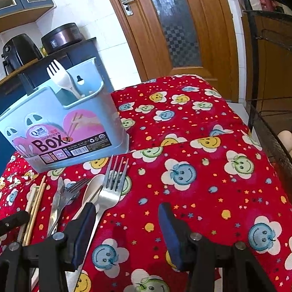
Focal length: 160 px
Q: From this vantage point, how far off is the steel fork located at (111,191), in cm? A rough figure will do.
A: Somewhere near 17 cm.
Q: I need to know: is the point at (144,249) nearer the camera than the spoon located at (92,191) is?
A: yep
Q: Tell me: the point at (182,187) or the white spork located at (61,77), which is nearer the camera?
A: the point at (182,187)
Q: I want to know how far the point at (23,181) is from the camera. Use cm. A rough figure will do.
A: I'd say 25 cm.
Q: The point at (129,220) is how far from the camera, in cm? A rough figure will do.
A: Close to 15 cm.
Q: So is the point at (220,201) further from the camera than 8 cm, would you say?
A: yep
